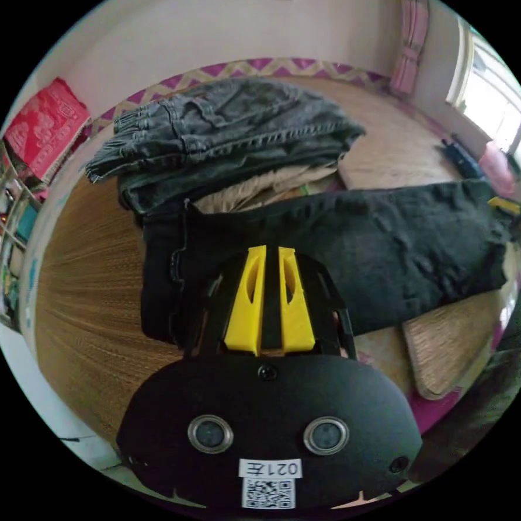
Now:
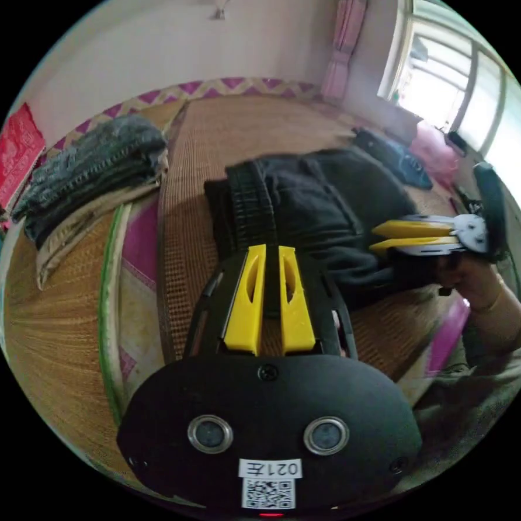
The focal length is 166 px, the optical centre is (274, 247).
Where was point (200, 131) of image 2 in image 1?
hidden
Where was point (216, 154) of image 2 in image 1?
[363, 149]
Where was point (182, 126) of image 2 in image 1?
hidden
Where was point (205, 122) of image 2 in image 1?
hidden
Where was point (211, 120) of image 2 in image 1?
hidden
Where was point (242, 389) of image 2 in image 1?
on the gripper
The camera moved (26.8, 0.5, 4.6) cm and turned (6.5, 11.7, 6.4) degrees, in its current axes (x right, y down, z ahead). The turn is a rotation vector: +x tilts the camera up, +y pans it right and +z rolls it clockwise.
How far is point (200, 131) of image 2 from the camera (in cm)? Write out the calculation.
Match in image 1: hidden, so can't triangulate
Depth ≈ 46.3 cm
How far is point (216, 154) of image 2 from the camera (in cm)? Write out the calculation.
Match in image 1: (363, 149)
Lens distortion: too large to triangulate
Depth ≈ 36.1 cm
